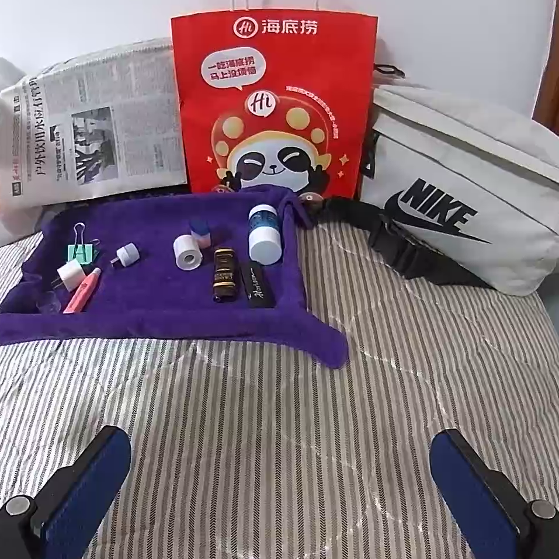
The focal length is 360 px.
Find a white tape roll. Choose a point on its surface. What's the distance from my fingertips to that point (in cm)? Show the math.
Where the fingertips would meet: at (284, 426), depth: about 12.9 cm
White tape roll: at (187, 250), depth: about 37.8 cm
Forward = object depth - fingertip depth = 37.8 - 12.9 = 24.9 cm
Right of the fingertips: about -10.4 cm
Down from the fingertips: about -12.0 cm
Total distance = sqrt(forward^2 + right^2 + down^2) = sqrt(24.9^2 + (-10.4)^2 + (-12.0)^2) = 29.5 cm
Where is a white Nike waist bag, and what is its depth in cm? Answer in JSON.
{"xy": [476, 179], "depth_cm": 32.6}
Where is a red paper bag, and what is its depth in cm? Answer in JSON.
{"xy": [274, 87], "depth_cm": 34.9}
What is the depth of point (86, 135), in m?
0.380
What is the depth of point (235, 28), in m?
0.291
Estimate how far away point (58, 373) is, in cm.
31.4
